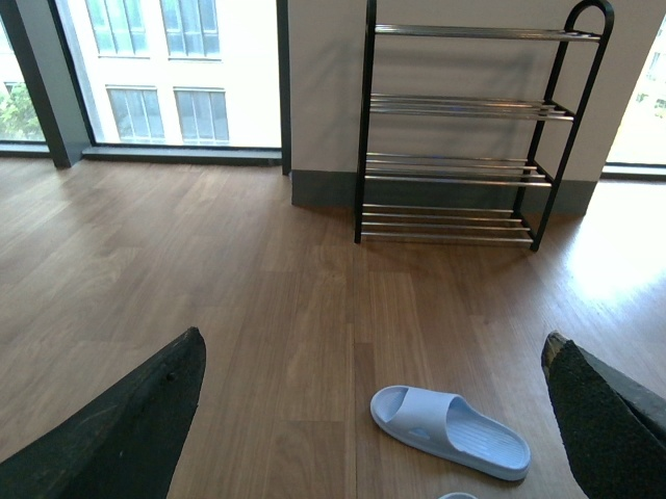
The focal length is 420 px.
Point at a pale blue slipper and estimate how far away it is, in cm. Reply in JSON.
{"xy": [435, 423], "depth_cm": 60.6}
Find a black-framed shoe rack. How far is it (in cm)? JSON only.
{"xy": [393, 222], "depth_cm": 125.4}
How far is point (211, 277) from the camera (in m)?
0.988
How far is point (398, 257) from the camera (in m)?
1.077
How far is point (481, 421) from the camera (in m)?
0.636
